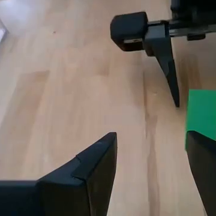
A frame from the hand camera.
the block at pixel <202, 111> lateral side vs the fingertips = right
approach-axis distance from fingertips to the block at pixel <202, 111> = 9 centimeters
